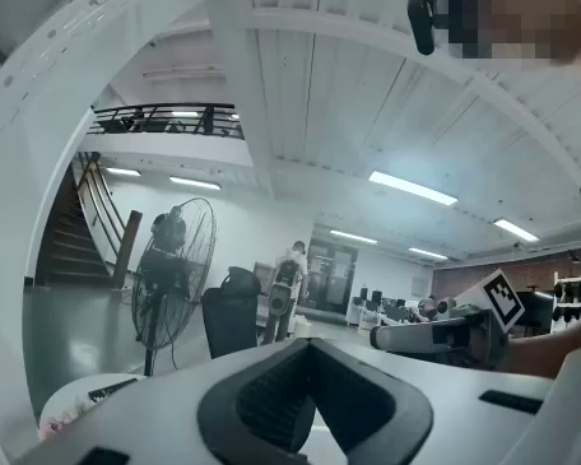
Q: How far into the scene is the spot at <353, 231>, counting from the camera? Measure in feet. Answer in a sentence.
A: It's about 15.2 ft away.
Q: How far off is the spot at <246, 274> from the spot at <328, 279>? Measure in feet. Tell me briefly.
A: ~14.1 ft
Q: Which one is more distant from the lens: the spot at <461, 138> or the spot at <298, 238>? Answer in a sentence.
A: The spot at <298, 238> sits farther back.
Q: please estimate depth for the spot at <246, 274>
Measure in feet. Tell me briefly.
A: Roughly 3.6 ft.
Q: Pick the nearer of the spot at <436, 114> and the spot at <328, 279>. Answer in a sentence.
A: The spot at <436, 114> is the nearer one.
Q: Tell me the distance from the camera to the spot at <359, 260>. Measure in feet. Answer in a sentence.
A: The camera is 16.9 ft from the spot at <359, 260>.
